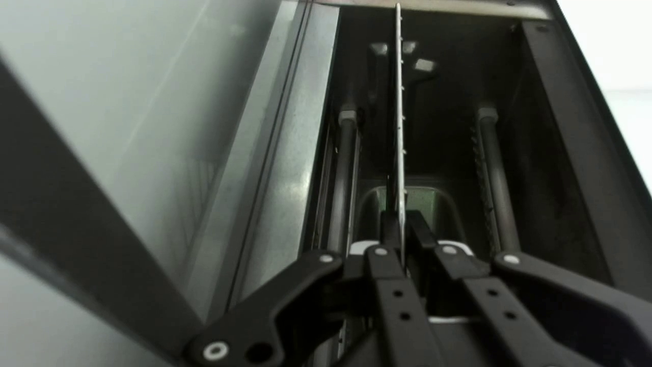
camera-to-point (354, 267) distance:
12cm
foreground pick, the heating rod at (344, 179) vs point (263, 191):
point (263, 191)
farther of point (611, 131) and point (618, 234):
point (611, 131)
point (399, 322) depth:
8cm
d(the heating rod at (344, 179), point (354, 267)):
18cm
